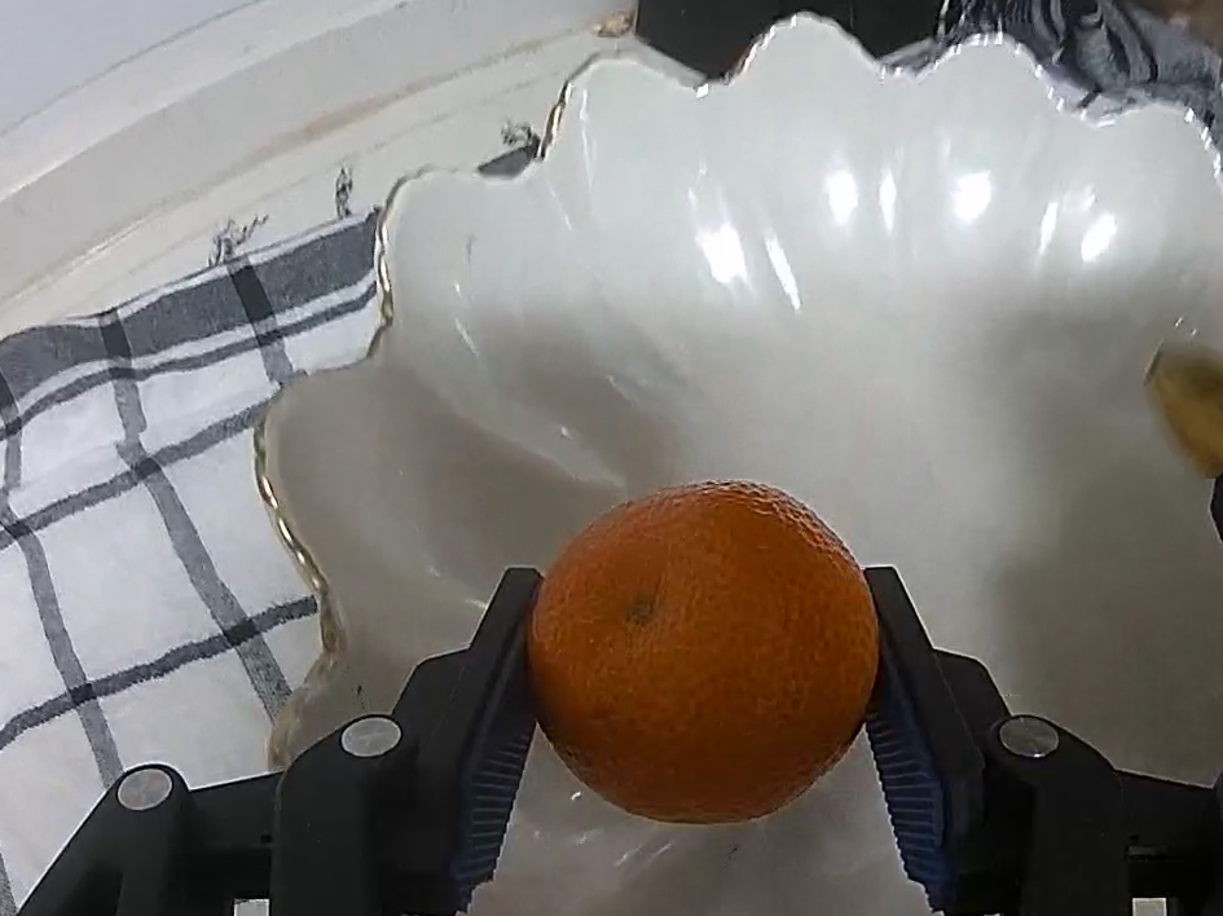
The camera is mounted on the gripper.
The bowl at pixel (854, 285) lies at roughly 8.9 in from the camera.
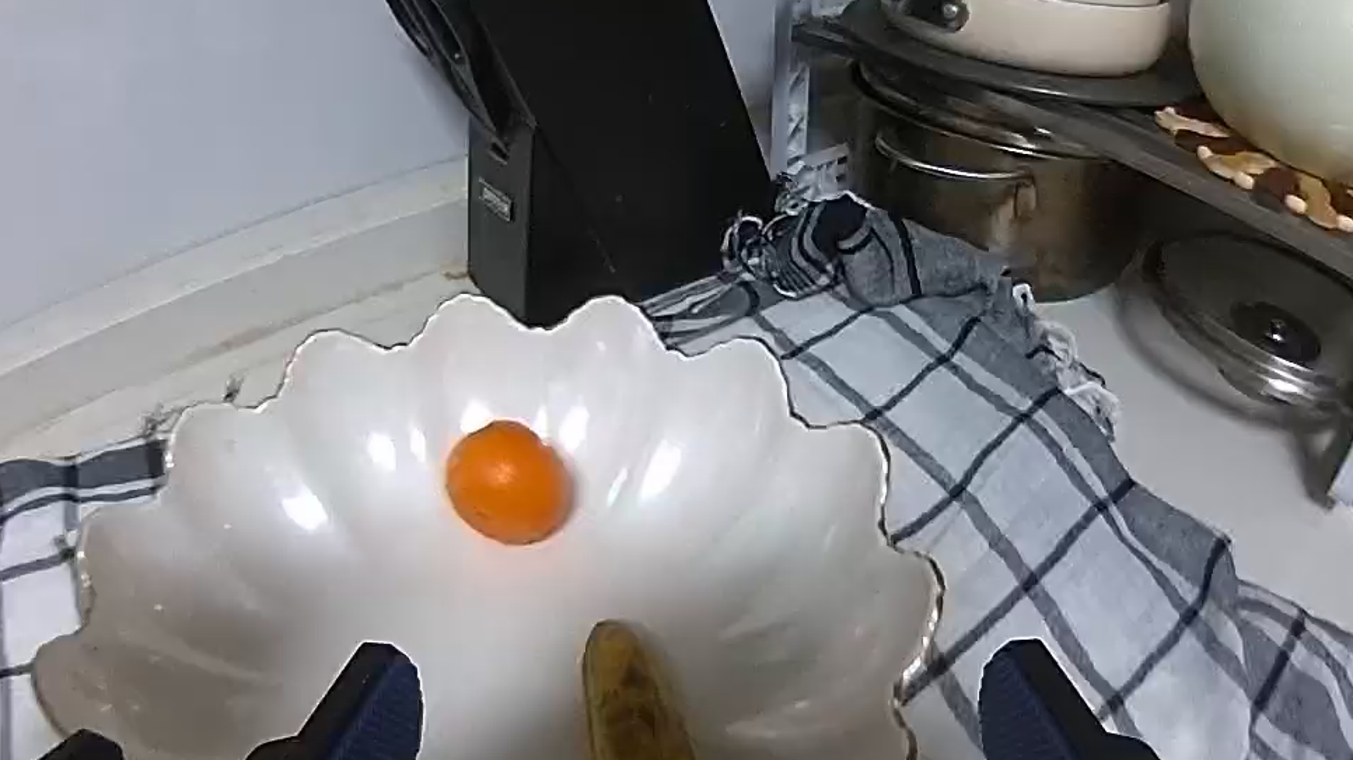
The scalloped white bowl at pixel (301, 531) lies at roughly 12.7 in from the camera.
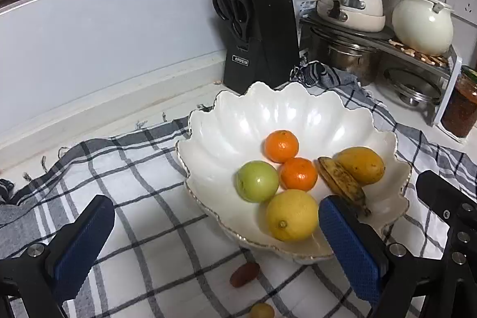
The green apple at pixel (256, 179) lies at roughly 10.5 in from the camera.
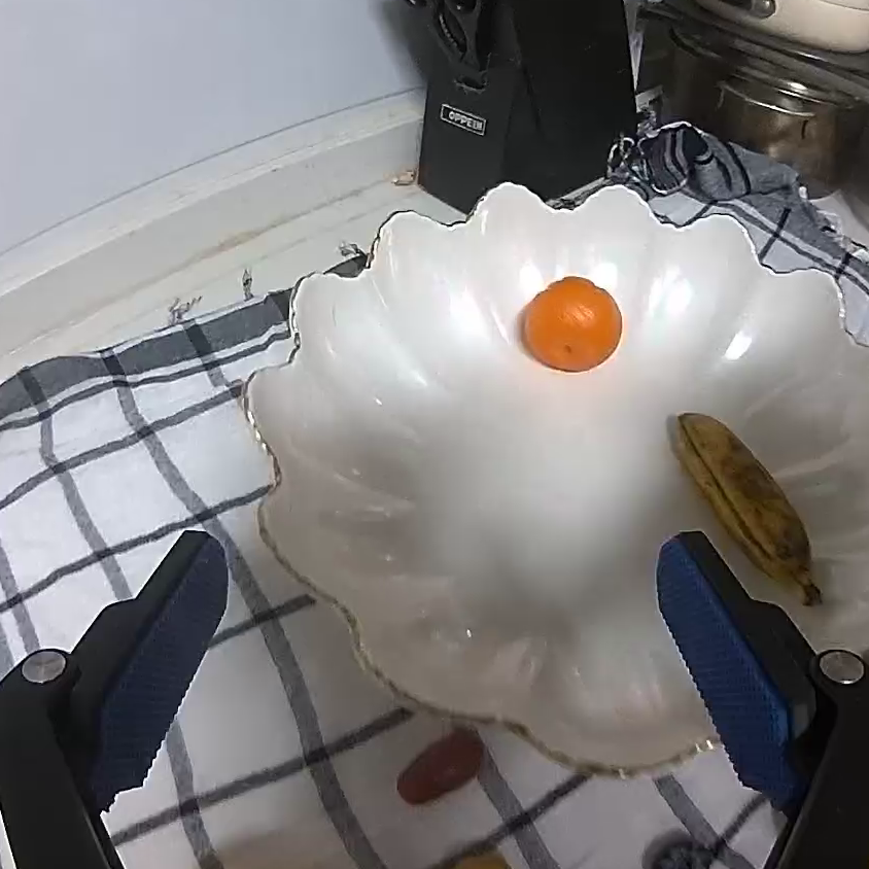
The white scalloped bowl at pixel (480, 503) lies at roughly 10.7 in from the camera.
